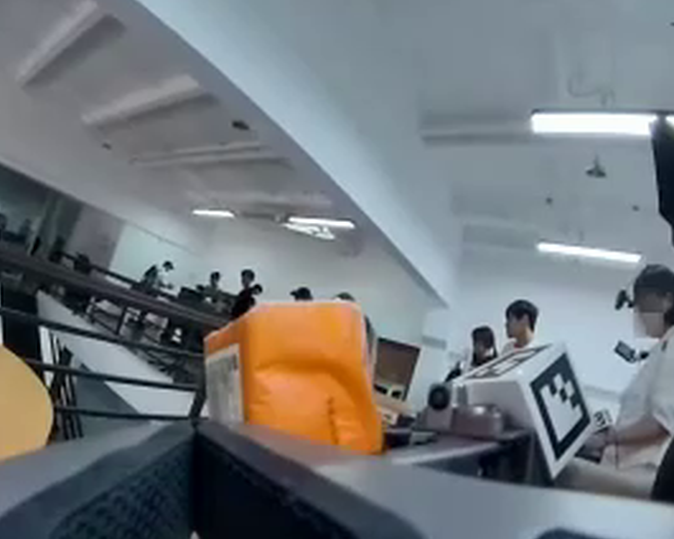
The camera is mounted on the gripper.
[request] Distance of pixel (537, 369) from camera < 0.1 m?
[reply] Nope.
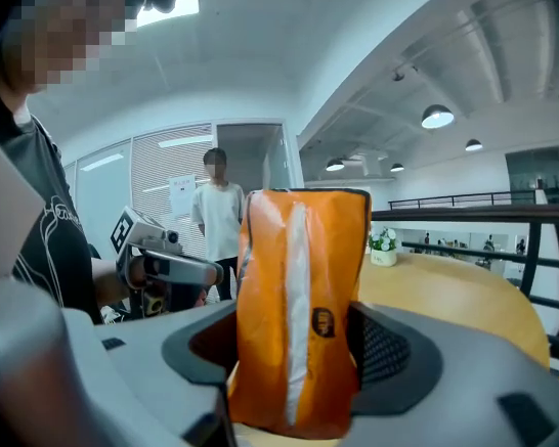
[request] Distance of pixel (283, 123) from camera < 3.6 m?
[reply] Yep.
